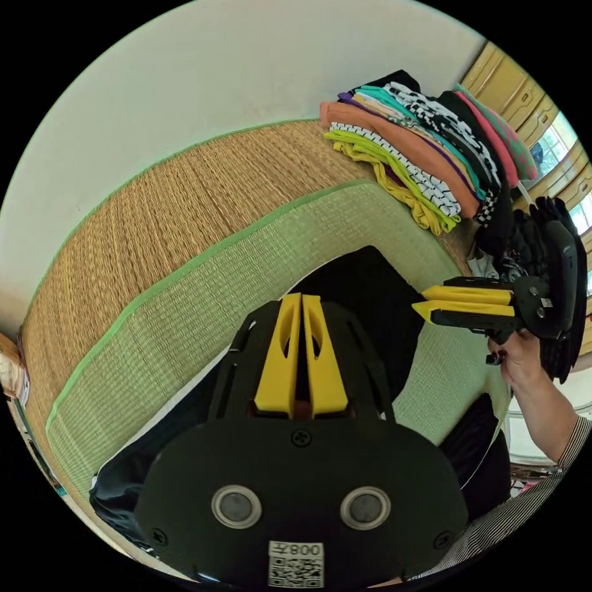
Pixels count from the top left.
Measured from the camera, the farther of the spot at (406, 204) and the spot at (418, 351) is the spot at (406, 204).
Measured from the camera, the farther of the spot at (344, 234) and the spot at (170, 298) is the spot at (344, 234).
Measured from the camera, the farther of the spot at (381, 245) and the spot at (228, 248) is the spot at (381, 245).
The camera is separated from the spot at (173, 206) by 0.246 meters.
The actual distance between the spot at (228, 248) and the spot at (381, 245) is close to 0.246 meters.
